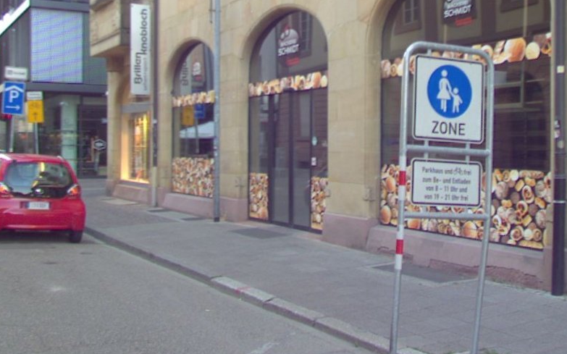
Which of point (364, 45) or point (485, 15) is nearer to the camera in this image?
point (485, 15)

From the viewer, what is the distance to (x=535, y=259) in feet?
24.5

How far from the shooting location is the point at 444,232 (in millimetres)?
8865

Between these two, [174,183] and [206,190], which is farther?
[174,183]

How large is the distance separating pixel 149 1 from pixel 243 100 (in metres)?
5.57

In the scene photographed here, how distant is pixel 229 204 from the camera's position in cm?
1375

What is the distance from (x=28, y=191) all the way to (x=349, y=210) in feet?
17.5

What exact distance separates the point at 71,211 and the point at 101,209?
5.41m

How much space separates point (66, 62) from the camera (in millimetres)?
31941

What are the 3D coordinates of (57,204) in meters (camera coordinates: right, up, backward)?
(-3.78, -0.44, -12.00)

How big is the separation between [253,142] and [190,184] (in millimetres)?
3097

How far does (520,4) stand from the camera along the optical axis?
38.1 ft

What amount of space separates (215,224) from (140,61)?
18.3 ft

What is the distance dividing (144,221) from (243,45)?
4.08m

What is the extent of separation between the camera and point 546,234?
24.6ft

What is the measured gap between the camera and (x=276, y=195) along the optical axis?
12741 mm

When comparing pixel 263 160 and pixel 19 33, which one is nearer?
pixel 263 160

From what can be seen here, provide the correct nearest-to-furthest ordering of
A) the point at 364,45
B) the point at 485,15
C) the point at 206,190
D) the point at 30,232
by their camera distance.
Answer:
the point at 485,15 < the point at 364,45 < the point at 30,232 < the point at 206,190

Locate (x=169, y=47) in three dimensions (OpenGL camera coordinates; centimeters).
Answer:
(-263, 291, -1650)

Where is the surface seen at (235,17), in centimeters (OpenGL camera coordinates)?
(-91, 293, -1346)

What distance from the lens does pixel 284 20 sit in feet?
42.6

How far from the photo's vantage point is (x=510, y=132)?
5.13m

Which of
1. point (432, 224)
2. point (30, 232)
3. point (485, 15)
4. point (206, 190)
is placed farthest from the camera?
point (206, 190)
